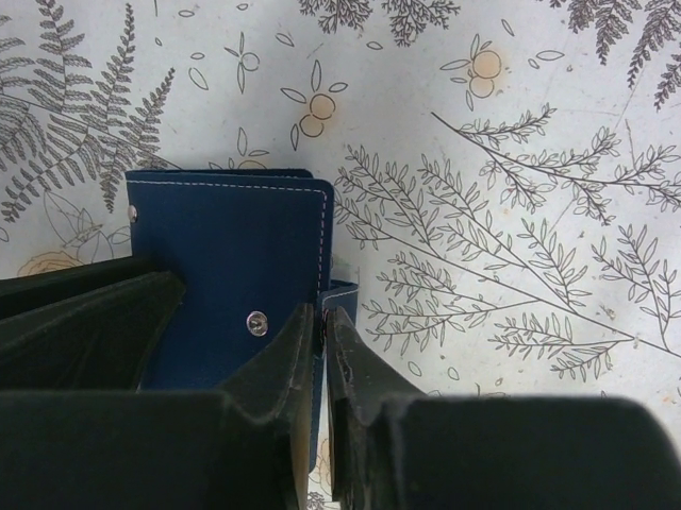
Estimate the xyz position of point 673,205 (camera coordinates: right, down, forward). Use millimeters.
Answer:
(122, -18, 173)

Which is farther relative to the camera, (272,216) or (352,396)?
(272,216)

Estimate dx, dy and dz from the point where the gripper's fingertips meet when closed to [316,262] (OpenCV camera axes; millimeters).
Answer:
(-1, -17, 5)

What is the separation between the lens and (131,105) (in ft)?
0.571

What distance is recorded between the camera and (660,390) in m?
0.184

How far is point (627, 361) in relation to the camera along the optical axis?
183 millimetres

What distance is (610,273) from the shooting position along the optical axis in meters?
0.178

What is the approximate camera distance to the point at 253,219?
0.155 metres

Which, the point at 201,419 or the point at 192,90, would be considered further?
the point at 192,90

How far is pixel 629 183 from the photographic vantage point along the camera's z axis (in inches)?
6.77

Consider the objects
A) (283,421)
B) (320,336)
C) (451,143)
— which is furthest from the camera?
(451,143)

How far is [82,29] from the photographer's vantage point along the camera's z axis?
0.170 meters

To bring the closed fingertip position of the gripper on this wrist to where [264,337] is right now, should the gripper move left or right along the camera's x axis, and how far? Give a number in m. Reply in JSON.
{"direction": "left", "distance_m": 0.021}

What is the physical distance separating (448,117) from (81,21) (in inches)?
5.62

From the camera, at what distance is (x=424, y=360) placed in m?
0.186

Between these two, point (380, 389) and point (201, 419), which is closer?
point (201, 419)

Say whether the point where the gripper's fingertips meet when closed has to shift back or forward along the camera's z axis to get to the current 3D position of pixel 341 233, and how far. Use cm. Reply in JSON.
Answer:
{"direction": "forward", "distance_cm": 3.0}

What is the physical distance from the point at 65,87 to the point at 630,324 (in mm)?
237

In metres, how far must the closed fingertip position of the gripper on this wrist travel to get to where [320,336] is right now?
0.007

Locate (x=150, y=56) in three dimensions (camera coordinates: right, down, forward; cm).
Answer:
(-7.2, -7.5, 17.1)

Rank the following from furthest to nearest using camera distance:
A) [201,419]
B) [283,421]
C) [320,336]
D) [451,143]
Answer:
[451,143], [320,336], [283,421], [201,419]

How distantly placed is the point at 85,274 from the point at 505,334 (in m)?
0.156

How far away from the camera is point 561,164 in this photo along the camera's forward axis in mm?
172

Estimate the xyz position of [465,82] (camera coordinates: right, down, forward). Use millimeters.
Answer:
(45, -63, 169)

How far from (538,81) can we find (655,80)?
0.132 feet

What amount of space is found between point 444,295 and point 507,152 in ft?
0.192

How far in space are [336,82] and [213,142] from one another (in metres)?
0.052
